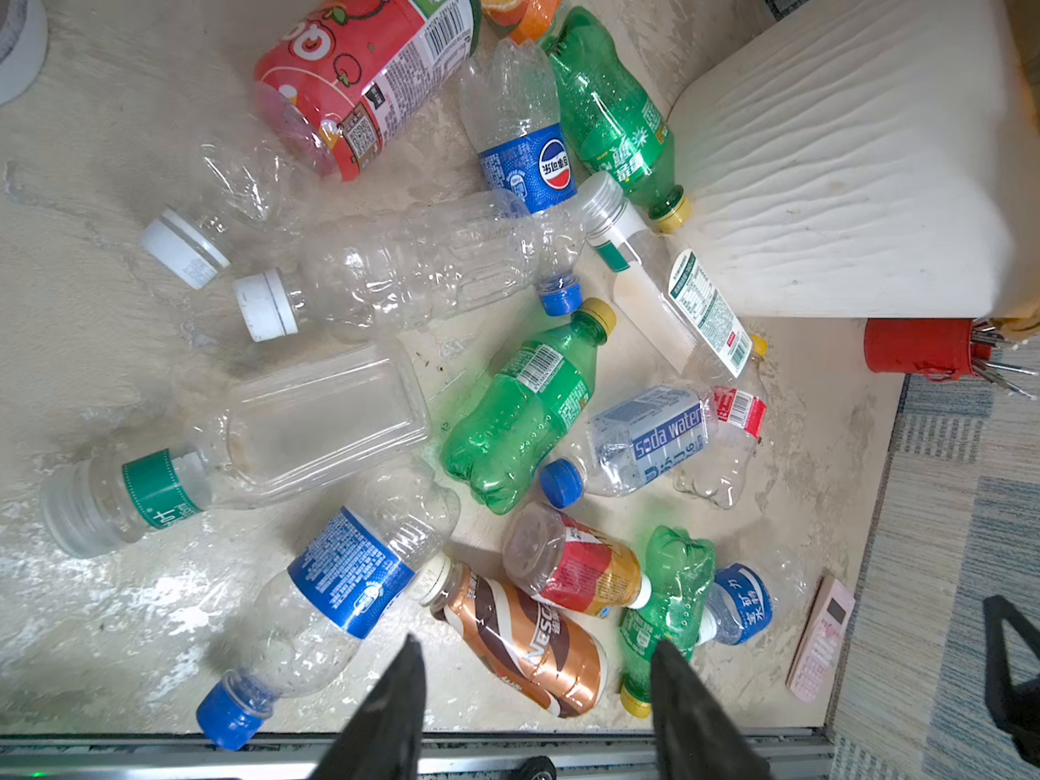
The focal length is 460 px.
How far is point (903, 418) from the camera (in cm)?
78.5
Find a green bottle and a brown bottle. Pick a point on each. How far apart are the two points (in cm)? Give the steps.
Green bottle: pixel (501, 441), depth ≈ 29.0 cm
Brown bottle: pixel (523, 639), depth ≈ 30.7 cm
Difference across the image ≈ 12.6 cm
Depth difference = 30.7 - 29.0 = 1.7 cm
Straight-line distance = √(difference across the image² + depth difference²) = √(12.6² + 1.7²) = 12.7 cm
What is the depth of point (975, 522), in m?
0.670
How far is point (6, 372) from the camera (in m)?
0.207
